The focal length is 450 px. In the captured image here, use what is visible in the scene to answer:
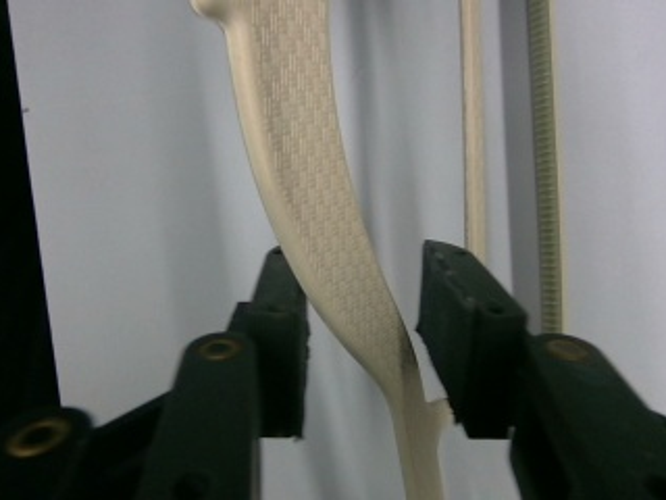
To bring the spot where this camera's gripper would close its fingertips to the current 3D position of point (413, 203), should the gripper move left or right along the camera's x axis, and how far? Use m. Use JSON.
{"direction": "right", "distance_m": 0.021}

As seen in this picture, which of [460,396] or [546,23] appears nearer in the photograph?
[460,396]

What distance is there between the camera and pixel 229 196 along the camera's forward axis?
0.520ft

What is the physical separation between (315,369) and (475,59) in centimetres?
12.2

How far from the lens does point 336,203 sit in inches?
3.23

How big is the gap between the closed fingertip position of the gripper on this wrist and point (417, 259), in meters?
0.050

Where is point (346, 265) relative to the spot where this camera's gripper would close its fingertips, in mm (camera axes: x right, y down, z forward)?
(-5, -4, -28)

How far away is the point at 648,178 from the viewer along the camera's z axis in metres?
0.157

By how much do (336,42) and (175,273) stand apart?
99 mm

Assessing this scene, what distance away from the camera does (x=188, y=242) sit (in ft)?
0.520

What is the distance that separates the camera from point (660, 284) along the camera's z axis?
0.157 meters

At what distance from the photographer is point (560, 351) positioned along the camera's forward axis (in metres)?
0.071

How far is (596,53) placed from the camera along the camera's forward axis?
0.519ft

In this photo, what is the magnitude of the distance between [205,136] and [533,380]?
13.2cm

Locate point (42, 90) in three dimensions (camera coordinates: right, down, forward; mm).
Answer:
(-104, -57, 159)

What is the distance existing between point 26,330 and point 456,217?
205 millimetres

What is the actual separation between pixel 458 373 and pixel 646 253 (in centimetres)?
11.6

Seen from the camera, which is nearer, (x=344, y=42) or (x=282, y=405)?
(x=282, y=405)

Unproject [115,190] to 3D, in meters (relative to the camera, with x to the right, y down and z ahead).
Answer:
(-0.077, -0.021, 0.159)

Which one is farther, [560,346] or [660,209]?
[660,209]

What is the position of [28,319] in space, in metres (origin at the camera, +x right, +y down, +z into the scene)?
(-0.147, 0.034, 0.214)

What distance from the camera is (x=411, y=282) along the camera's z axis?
0.514ft

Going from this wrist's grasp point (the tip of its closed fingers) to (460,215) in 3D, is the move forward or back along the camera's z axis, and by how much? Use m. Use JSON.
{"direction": "forward", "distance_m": 0.045}

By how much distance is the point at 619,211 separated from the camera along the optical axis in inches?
6.19

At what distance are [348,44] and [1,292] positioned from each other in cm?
19.7
